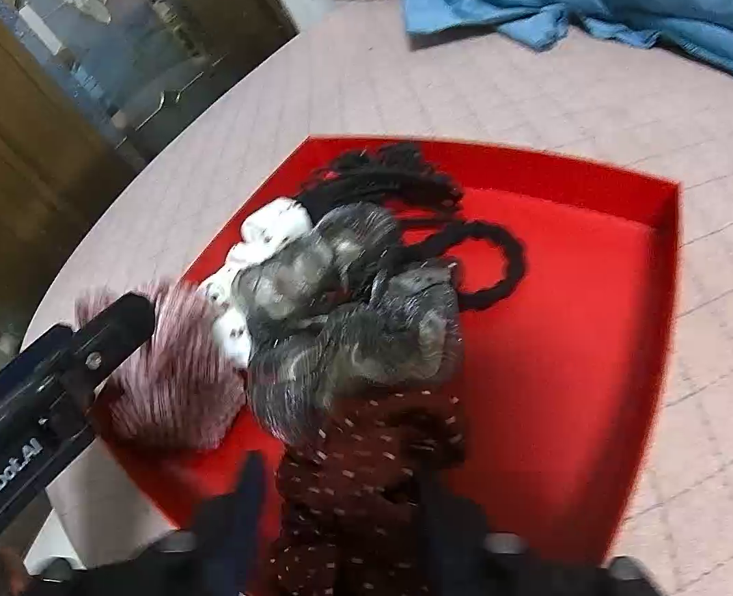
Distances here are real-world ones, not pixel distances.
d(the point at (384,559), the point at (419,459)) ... 3 cm
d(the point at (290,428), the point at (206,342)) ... 8 cm
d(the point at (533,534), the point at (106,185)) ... 98 cm
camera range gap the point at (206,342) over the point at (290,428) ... 6 cm
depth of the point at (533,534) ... 12 cm
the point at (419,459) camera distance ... 12 cm
